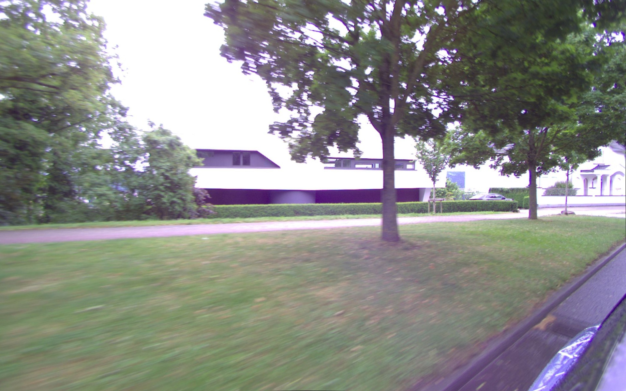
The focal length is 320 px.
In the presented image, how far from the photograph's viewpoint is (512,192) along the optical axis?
32492mm

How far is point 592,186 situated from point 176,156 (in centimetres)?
4504

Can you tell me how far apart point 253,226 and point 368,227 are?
395 cm

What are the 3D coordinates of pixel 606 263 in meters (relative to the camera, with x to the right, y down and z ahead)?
(5.96, 1.38, 6.49)

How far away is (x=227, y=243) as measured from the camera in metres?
6.96

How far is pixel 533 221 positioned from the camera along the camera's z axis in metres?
13.0

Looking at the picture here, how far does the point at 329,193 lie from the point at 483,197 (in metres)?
15.5

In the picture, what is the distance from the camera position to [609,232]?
32.7 feet

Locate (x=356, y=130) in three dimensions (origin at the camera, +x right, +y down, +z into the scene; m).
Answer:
(1.22, -1.53, 8.36)

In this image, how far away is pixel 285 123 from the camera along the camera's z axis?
6.47 metres

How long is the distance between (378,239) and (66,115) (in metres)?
21.7

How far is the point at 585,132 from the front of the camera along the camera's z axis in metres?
13.0

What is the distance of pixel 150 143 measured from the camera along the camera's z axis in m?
15.4

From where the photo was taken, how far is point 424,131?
8.95 metres

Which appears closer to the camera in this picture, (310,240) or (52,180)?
(310,240)

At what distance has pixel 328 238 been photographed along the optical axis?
290 inches

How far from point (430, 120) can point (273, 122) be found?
466 cm

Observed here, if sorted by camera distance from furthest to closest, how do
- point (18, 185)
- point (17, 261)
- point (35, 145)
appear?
point (35, 145) → point (18, 185) → point (17, 261)

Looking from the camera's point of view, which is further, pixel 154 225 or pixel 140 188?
pixel 140 188

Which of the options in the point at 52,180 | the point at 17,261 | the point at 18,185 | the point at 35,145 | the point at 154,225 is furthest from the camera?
the point at 52,180

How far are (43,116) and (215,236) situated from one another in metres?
18.7

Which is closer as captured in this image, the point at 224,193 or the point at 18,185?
the point at 18,185

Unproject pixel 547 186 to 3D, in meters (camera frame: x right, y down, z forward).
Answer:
(27.38, -0.62, 37.17)
